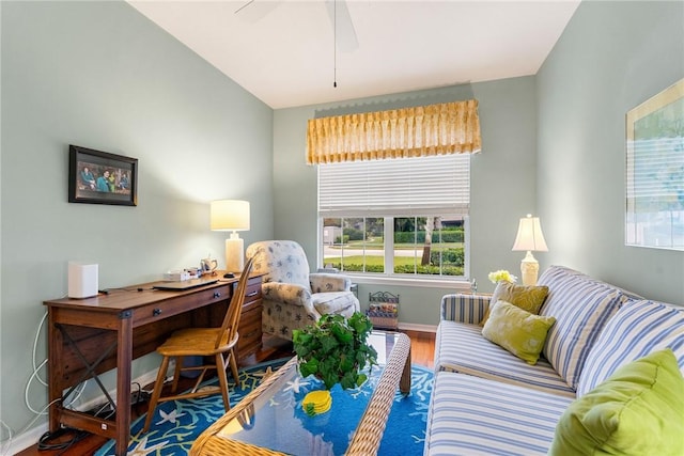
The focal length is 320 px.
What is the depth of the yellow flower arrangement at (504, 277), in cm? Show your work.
Endpoints: (487, 277), (516, 277)
Real span ≈ 23.2 cm
Span in pixels = 516 - 487 = 29 px
Distance from the camera = focal length · real span / span in pixels = 320 · 23.2 / 29 = 256.0 cm
